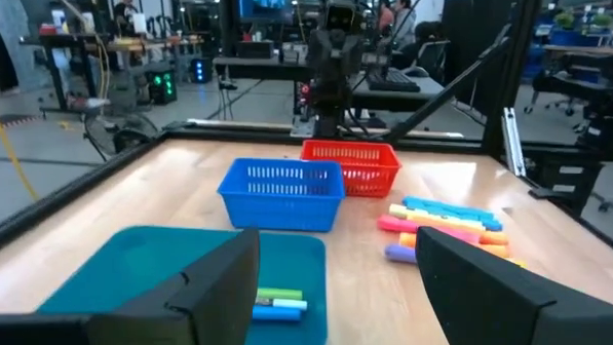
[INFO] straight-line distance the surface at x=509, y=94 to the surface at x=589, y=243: 37.2 cm
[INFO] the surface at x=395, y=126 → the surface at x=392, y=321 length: 55.2 cm
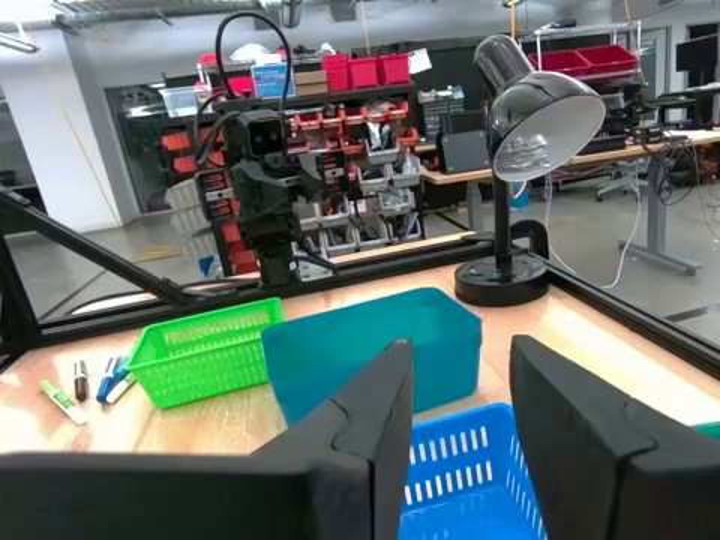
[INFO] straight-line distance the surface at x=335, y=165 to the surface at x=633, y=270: 170.1 cm
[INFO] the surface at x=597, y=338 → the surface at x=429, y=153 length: 197.8 cm
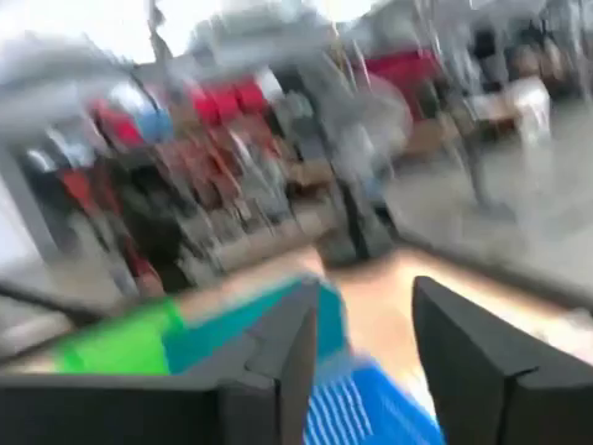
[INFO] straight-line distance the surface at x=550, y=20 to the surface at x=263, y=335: 442.1 cm
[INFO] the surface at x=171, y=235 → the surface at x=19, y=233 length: 332.6 cm
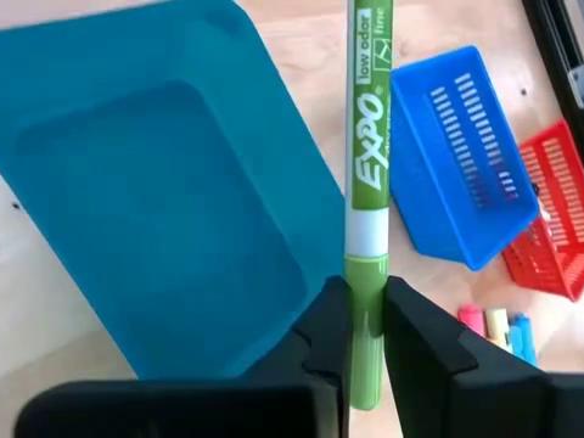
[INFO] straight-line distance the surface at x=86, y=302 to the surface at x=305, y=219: 12.7 cm
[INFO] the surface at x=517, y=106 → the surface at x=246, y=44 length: 41.4 cm
